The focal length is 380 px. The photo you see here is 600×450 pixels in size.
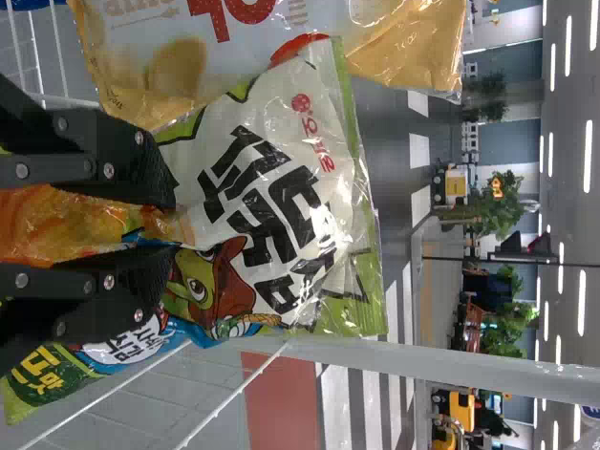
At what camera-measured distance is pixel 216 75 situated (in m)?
0.203

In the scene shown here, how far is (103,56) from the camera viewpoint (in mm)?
214

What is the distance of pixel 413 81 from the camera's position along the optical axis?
20.7 cm

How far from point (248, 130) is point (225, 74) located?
0.062 m

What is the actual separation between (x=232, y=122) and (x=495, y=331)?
8.701 m

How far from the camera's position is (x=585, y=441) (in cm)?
14.6

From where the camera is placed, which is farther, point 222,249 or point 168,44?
point 168,44

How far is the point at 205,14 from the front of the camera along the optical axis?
0.195 metres

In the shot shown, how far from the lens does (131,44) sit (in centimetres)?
20.8

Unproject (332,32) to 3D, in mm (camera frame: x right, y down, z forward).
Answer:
(16, -95, 184)

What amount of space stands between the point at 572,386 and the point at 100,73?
315mm

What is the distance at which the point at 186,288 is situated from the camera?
17.0cm

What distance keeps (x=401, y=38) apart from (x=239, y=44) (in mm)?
84

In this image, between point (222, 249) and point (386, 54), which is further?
point (386, 54)

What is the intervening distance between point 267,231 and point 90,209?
0.261 feet

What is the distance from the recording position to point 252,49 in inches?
7.64

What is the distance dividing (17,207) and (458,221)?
713.4 centimetres

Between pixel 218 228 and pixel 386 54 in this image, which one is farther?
pixel 386 54

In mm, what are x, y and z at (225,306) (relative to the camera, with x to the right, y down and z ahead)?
(-34, 37, 169)

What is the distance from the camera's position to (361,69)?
7.93 inches

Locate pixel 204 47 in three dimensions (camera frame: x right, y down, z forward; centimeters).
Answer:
(-5.1, -9.5, 20.0)
